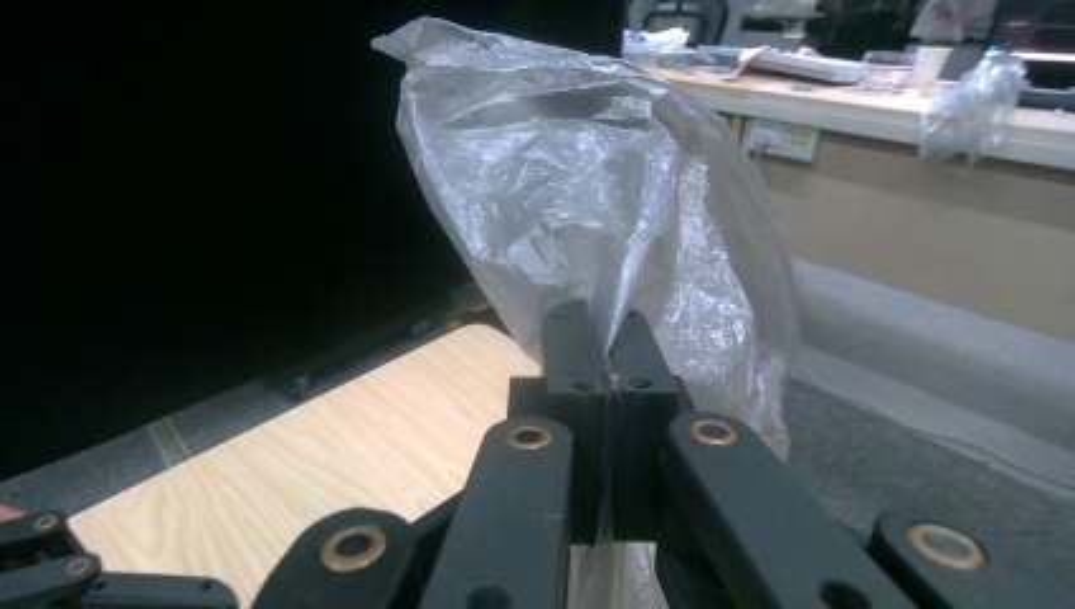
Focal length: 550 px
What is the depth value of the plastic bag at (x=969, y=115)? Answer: It's roughly 109.4 centimetres from the lens.
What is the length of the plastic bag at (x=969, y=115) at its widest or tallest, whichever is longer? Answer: Around 22.7 centimetres long.
